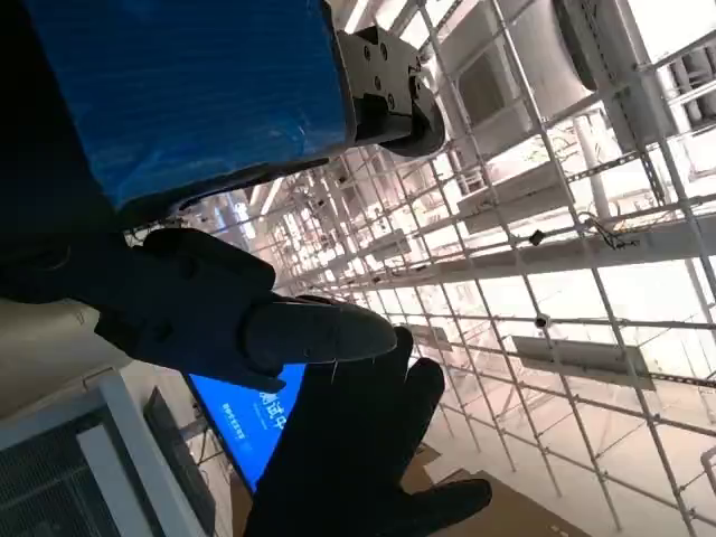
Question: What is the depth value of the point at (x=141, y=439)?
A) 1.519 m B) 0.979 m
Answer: B)

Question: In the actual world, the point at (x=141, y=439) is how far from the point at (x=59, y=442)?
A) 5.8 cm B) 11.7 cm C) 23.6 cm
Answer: C)

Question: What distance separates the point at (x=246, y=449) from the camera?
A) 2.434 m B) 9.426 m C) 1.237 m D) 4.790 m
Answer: C)

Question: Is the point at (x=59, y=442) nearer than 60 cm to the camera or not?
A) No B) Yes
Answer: A)

